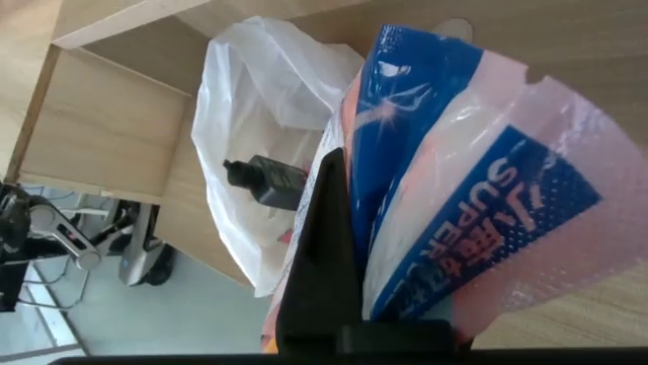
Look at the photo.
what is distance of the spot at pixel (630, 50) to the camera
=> It's 30.7 centimeters away.
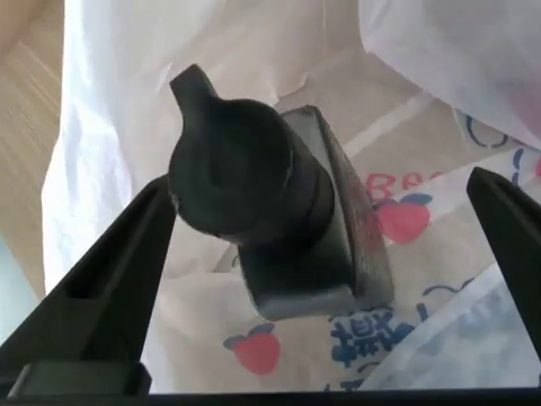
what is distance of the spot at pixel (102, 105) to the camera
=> It's 10.4 centimeters away.
